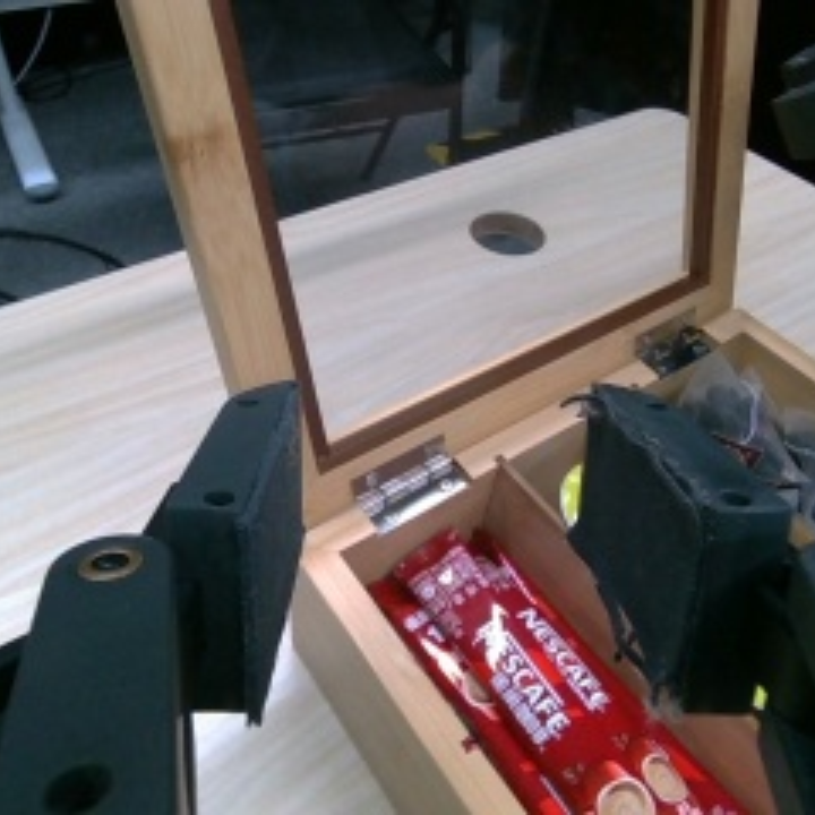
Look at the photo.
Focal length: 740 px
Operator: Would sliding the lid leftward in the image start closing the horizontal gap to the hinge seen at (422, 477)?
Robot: yes
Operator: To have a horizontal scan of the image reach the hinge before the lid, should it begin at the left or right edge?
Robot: left
